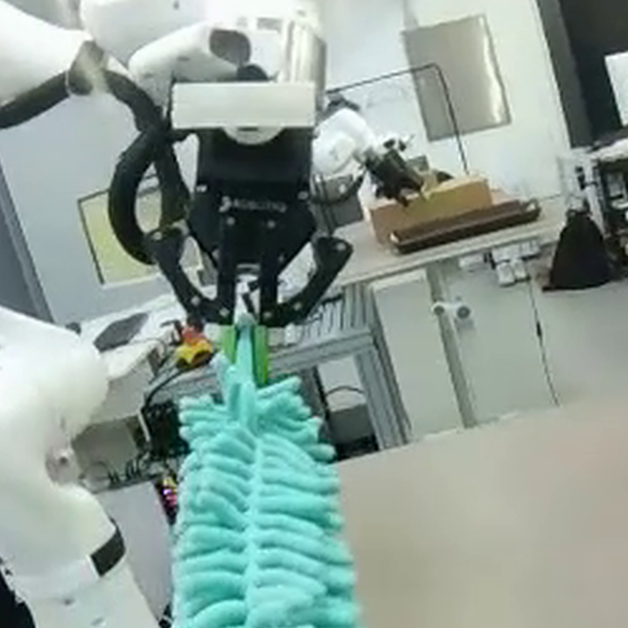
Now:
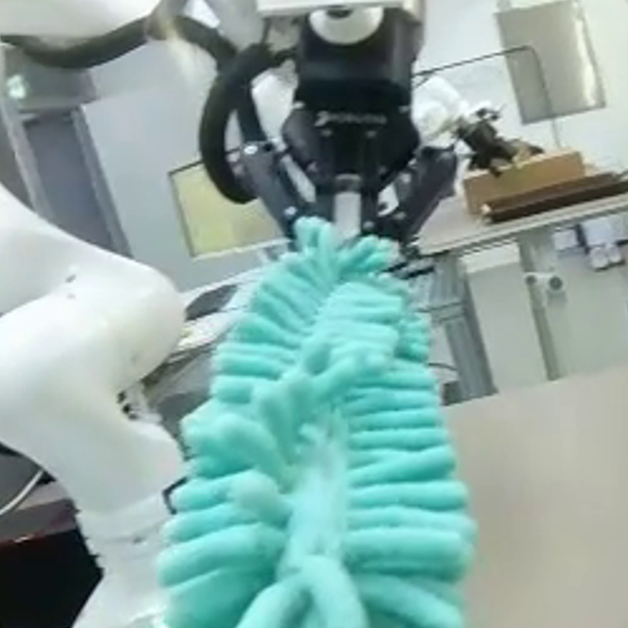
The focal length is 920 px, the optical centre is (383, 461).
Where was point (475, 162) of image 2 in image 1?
[382, 191]
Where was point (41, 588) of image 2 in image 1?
out of view
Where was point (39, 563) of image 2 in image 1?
out of view
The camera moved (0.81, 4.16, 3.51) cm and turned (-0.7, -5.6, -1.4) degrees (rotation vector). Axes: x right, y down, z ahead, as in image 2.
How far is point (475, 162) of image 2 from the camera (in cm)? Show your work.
Same point in image 1: (382, 191)
Lens distortion: too large to triangulate
Depth by eye ≈ 243.0 cm
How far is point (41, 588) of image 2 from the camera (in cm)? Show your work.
Same point in image 1: out of view, so can't triangulate
Depth by eye ≈ 222.6 cm
